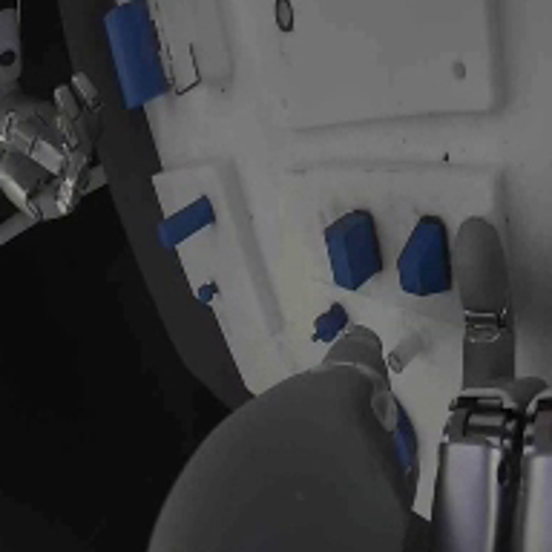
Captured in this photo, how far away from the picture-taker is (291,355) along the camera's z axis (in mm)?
285

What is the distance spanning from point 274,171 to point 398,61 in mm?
107

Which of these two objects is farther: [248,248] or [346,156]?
[248,248]

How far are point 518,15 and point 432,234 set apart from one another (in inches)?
2.51

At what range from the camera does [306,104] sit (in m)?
0.163

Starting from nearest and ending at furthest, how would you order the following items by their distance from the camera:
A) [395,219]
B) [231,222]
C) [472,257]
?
[472,257]
[395,219]
[231,222]

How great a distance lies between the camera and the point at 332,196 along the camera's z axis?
17.2 centimetres

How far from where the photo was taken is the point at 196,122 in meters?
0.272

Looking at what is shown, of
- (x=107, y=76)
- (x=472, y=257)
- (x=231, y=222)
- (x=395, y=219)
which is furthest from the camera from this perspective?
(x=107, y=76)

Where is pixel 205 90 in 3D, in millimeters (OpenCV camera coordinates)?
(-49, -93, 246)

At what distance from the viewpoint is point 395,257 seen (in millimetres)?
155

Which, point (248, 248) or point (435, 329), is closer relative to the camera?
point (435, 329)

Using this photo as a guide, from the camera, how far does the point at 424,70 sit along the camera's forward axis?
11.0 centimetres

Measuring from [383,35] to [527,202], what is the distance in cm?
6.5

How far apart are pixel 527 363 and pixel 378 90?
102 mm

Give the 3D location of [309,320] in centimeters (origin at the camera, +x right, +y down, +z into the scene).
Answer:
(2.1, 2.2, 24.7)

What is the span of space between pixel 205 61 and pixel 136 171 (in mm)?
279

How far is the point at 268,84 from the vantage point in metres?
0.191

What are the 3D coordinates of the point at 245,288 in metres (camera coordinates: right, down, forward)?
(-0.022, 0.007, 0.283)

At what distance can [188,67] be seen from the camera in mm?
212

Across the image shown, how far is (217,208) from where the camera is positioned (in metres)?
0.265

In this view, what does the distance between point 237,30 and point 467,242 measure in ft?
0.502

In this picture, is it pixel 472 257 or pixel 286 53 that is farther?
pixel 286 53
